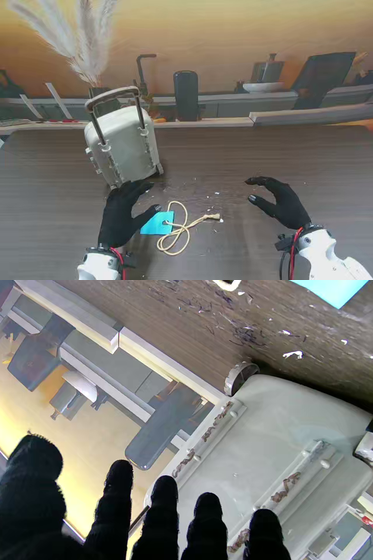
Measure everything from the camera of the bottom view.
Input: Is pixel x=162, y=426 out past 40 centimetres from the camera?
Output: yes
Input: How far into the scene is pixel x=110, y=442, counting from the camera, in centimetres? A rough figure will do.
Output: 56 centimetres.
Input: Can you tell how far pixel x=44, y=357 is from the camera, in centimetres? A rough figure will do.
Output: About 64 centimetres from the camera.
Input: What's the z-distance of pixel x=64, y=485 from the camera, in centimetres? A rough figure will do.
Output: 54 centimetres or so.
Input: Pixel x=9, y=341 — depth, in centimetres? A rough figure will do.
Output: I'd estimate 67 centimetres.
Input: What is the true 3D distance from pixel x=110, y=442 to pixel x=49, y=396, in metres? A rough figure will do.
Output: Just about 0.26 metres.
